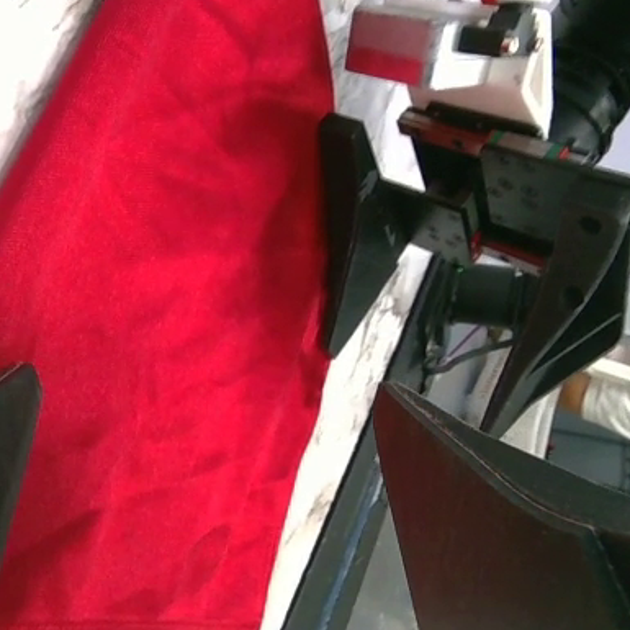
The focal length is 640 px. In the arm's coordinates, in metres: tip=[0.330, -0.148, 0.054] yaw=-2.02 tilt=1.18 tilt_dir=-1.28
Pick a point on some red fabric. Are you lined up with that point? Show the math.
Red fabric: at (167, 326)
Where the gripper would land if it went straight down: (70, 375)
Error right in the picture ≈ 0.046 m
Error up in the picture ≈ 0.004 m
Picture right, in the arm's axes = (cos(yaw), sin(yaw)) = (cos(-2.02), sin(-2.02)) = (-0.434, -0.901)
Picture up, in the arm's axes = (-sin(yaw), cos(yaw)) = (0.901, -0.434)
Move = error right × picture right + error up × picture up = 0.046 × (-0.434, -0.901) + 0.004 × (0.901, -0.434) = (-0.016, -0.043) m
Target = tip + move = (0.330, -0.148) + (-0.016, -0.043) = (0.314, -0.191) m
Distance to move = √((-0.016)² + (-0.043)²) = 0.046 m
Lined up (within 0.02 m)? 0.046 ≥ 0.02, so no
